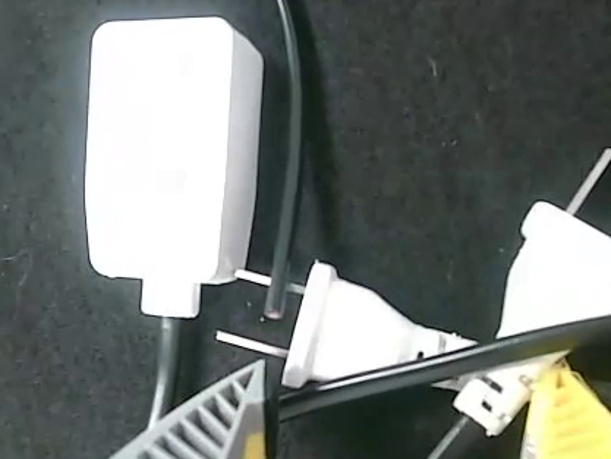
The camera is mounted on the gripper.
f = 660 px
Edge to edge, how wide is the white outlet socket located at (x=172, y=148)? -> about 1.3 inches
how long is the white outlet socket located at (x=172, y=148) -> about 2.3 inches
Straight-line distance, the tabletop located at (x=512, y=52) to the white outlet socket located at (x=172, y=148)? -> about 2.7 inches
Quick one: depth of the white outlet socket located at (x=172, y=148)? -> about 5.0 inches
